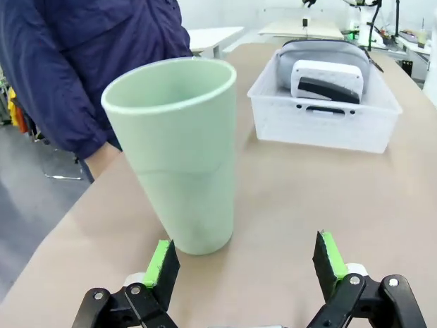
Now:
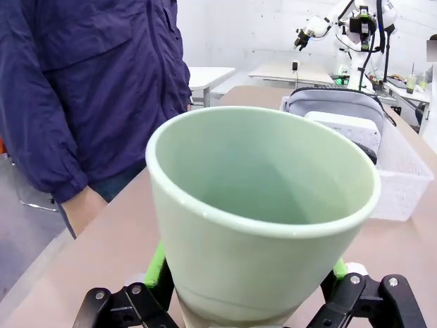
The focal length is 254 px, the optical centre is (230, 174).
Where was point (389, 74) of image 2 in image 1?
[401, 29]
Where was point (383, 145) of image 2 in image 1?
[368, 88]
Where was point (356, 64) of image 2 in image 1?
[365, 19]
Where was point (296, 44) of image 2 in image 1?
[304, 1]
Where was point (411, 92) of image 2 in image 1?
[422, 46]
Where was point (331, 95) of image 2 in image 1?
[319, 45]
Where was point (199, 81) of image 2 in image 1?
[207, 42]
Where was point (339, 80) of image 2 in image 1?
[350, 35]
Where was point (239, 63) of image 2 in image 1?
[251, 22]
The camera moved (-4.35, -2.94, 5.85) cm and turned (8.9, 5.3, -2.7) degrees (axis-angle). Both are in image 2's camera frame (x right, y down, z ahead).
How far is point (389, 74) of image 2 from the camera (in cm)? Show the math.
Same point in image 1: (401, 29)
Lens distortion: too large to triangulate
Depth by eye ~ 237.5 cm
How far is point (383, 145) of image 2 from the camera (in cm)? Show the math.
Same point in image 1: (368, 88)
Lens distortion: too large to triangulate
Depth by eye ~ 38.8 cm
